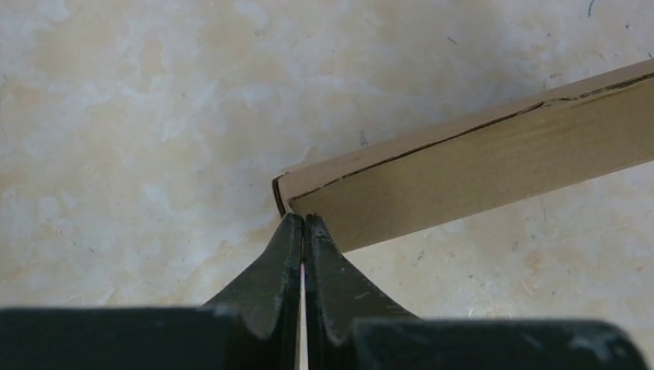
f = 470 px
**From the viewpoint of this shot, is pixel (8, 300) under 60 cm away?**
yep

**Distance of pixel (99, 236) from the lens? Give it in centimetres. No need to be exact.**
28 cm

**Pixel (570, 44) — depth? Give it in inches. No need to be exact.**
13 in

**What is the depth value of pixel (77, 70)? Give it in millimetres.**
294 mm

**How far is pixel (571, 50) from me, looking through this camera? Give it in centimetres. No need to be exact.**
32 cm

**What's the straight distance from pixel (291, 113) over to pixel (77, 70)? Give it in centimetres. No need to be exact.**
14 cm

